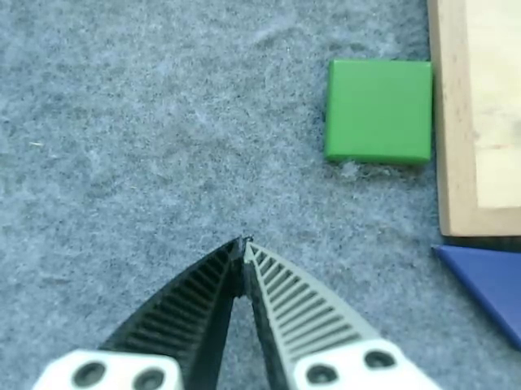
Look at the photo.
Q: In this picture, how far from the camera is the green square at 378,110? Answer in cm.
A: 12.4
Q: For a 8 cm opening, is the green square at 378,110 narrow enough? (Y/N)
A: Y
